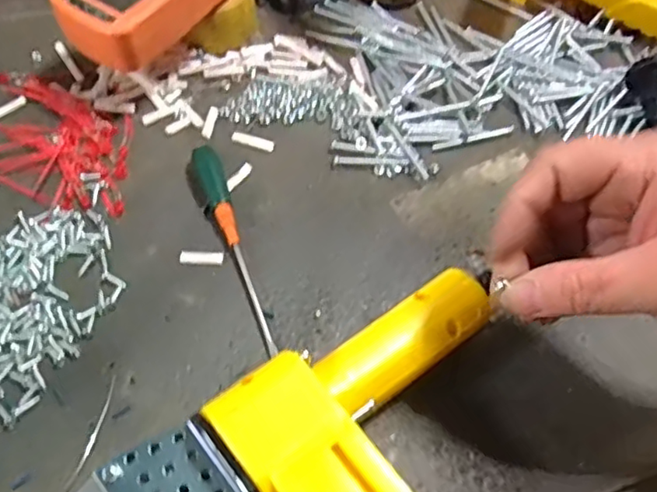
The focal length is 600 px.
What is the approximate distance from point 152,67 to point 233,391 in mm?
267

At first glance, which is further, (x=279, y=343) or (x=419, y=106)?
(x=419, y=106)

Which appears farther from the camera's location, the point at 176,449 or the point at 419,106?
the point at 419,106

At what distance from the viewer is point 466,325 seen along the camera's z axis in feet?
0.949

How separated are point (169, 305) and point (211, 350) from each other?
0.036 m

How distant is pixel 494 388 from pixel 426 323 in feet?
0.205

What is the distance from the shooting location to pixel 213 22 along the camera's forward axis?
0.425 meters

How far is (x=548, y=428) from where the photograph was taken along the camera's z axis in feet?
0.996

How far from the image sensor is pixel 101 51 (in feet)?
1.213

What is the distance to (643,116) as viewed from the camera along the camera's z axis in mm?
441

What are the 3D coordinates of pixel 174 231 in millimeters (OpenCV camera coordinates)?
(-92, -8, 353)

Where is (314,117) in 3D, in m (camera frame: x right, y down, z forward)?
(-0.011, -0.085, 0.417)

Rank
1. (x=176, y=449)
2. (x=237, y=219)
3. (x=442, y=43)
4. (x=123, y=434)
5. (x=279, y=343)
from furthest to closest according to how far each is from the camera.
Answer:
(x=442, y=43)
(x=237, y=219)
(x=279, y=343)
(x=123, y=434)
(x=176, y=449)

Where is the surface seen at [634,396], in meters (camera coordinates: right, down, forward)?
(0.160, 0.080, 0.321)

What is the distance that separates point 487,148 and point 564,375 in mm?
162

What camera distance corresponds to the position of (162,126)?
40.1 cm

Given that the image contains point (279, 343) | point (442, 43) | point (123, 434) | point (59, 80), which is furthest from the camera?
point (442, 43)

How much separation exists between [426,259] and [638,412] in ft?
0.444

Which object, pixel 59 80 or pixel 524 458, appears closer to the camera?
pixel 524 458

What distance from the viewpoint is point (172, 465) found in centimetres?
24.2

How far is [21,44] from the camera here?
1.446 feet

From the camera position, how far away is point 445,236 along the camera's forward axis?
14.31 inches

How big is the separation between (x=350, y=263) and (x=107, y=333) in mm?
142
